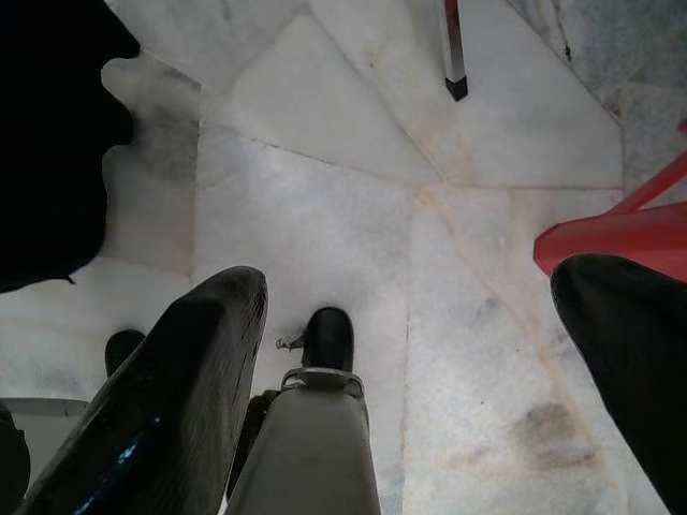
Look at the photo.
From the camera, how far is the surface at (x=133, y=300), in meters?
Approx. 0.608 meters.
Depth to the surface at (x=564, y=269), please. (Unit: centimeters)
Approx. 9.6 centimeters.
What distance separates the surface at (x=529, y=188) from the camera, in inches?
Approx. 24.5 inches.
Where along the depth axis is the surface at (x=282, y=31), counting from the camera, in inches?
Approx. 24.2 inches.
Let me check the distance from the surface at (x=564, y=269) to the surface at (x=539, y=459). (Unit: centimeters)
Approx. 65.2 centimeters.
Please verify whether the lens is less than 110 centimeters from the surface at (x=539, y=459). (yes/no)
Yes.
